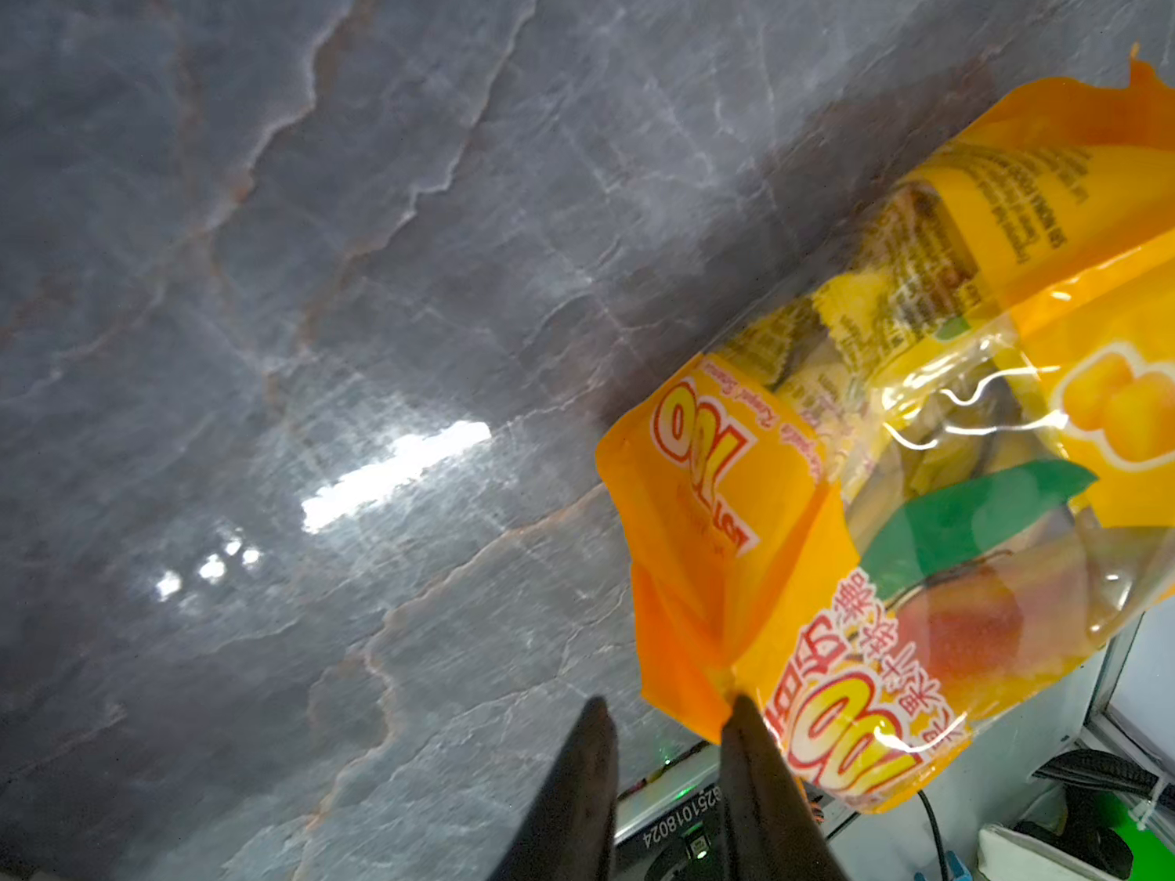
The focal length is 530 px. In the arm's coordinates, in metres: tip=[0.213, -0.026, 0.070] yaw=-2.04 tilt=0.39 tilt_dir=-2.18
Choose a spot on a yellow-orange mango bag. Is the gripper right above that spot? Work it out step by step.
Yellow-orange mango bag: at (945, 466)
Where the gripper would land: (582, 521)
Error right in the picture ~ 0.066 m
Error up in the picture ~ 0.033 m
Picture right, in the arm's axes = (cos(yaw), sin(yaw)) = (cos(-2.04), sin(-2.04)) = (-0.452, -0.892)
Picture up, in the arm's axes = (-sin(yaw), cos(yaw)) = (0.892, -0.452)
Move = error right * picture right + error up * picture up = 0.066 * (-0.452, -0.892) + 0.033 * (0.892, -0.452) = (0.000, -0.074) m
Goal = tip + move = (0.213, -0.026) + (0.000, -0.074) = (0.213, -0.100) m
Distance to move = sqrt(0.000**2 + (-0.074)**2) = 0.074 m
Lined up (within 0.02 m)? 0.074 >= 0.02, so no
